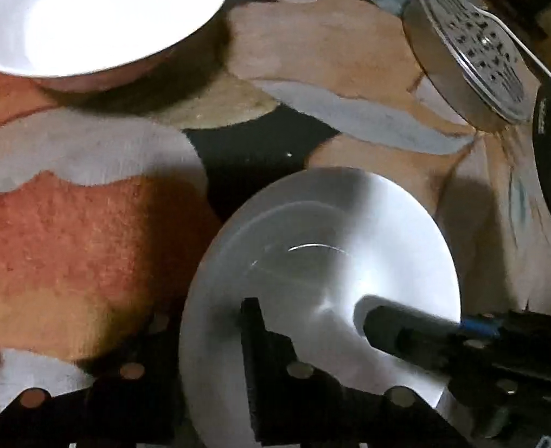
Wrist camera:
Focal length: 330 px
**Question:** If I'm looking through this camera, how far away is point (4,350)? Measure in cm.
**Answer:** 9.7 centimeters.

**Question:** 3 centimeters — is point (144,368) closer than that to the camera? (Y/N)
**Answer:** N.

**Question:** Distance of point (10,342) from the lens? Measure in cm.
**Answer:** 9.9 centimeters.

